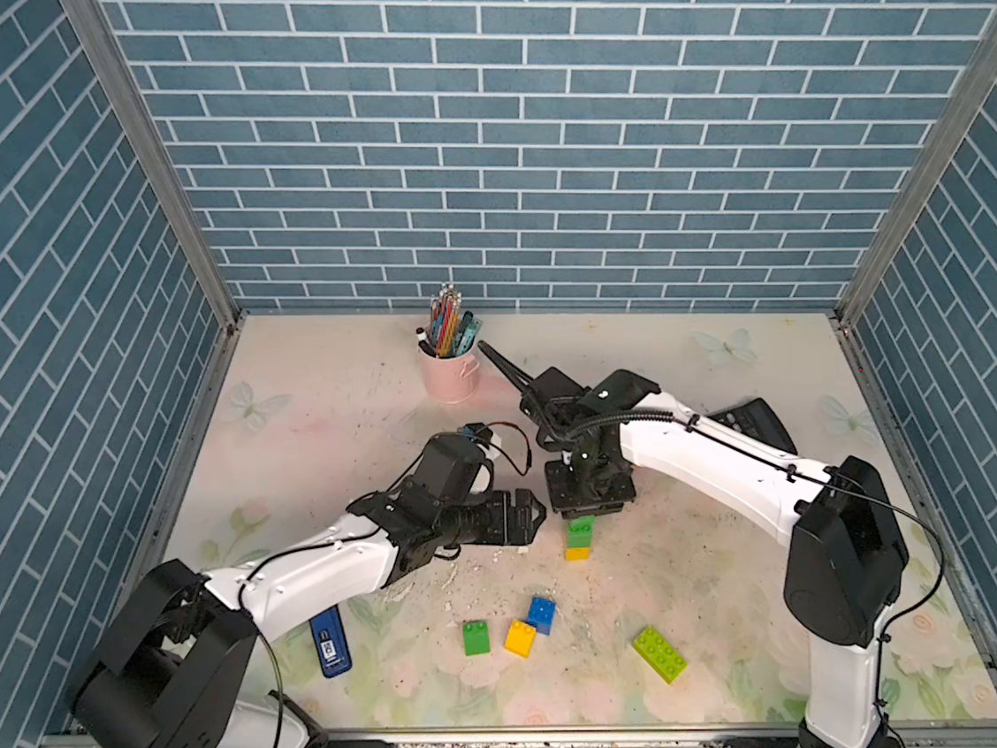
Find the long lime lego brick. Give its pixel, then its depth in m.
(669, 666), 0.817 m
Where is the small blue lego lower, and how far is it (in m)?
(542, 614), 0.838 m
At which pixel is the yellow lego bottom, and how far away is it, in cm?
(520, 640), 83.8 cm
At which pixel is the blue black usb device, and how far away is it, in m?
(334, 648), 0.815 m
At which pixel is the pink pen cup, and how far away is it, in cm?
(451, 379), 105.5 cm
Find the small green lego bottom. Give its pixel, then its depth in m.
(477, 635), 0.838 m
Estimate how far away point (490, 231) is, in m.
1.127
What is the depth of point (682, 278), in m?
1.214
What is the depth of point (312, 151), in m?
1.010
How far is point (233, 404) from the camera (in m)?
1.106
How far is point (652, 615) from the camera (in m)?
0.877
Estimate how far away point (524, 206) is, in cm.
108.9
